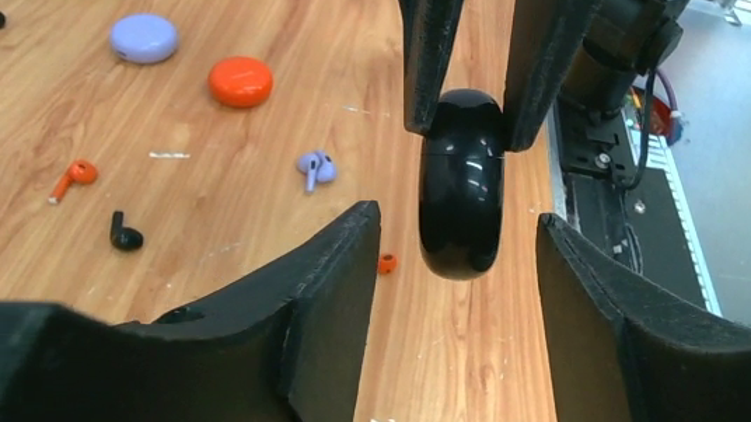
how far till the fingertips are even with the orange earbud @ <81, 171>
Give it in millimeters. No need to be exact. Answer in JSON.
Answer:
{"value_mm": 129}
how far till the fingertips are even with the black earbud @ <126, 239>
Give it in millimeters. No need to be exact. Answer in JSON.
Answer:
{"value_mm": 86}
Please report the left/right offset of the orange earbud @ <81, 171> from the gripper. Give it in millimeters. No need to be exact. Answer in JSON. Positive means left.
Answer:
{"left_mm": 248}
